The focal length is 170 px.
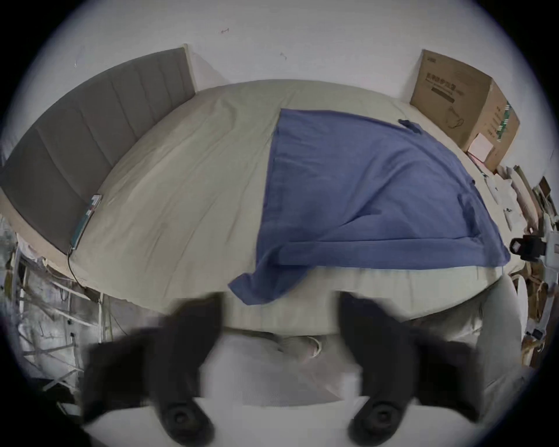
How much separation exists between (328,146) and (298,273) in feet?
0.869

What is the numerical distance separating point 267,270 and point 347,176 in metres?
0.202

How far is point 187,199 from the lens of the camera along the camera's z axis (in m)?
0.229

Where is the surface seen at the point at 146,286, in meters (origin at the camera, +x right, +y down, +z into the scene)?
(-0.169, 0.079, 0.154)

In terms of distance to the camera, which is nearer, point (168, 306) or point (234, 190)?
point (168, 306)

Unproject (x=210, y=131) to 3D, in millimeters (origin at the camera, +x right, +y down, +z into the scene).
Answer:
(-179, -240, 360)

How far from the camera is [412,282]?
0.512 feet

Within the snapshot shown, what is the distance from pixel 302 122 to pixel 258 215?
304 mm

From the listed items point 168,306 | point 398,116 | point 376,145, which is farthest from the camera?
point 398,116

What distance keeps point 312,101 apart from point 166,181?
53.5cm

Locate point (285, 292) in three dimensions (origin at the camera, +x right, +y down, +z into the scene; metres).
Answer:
(0.006, 0.069, 0.158)

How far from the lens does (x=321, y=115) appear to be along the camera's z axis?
397 mm

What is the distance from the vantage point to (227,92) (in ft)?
2.054

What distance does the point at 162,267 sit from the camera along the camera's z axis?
0.170 meters

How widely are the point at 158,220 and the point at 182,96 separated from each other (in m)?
0.907

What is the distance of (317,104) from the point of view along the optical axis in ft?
1.502

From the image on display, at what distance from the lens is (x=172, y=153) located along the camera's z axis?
12.45 inches

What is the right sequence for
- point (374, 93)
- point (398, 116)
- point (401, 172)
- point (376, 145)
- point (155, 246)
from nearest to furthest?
point (155, 246) < point (401, 172) < point (376, 145) < point (398, 116) < point (374, 93)

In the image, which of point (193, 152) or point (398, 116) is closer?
point (193, 152)

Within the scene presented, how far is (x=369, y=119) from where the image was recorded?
399mm

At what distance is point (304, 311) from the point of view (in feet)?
0.489

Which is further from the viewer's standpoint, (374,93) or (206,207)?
(374,93)

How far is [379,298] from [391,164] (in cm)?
27.3
